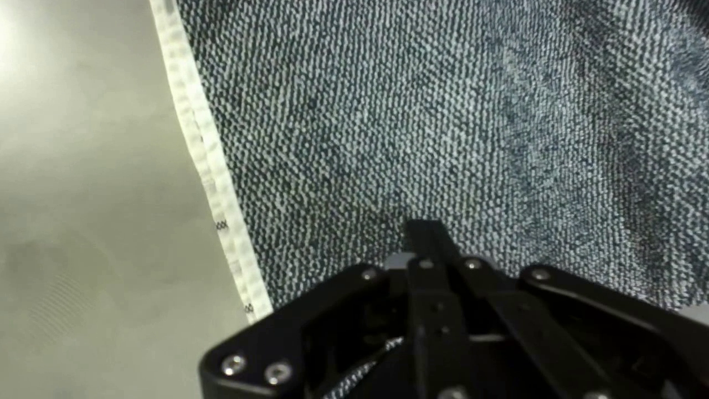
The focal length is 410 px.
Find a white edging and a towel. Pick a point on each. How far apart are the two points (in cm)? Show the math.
White edging: at (208, 166), depth ~ 18.5 cm
Towel: at (359, 139), depth ~ 19.2 cm
Difference across the image ~ 7.0 cm
Depth difference = 19.2 - 18.5 = 0.7 cm
Distance = sqrt(difference across the image**2 + depth difference**2) = sqrt(7.0**2 + 0.7**2) = 7.0 cm
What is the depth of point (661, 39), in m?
0.203
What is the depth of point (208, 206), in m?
0.184
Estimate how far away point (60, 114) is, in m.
0.176
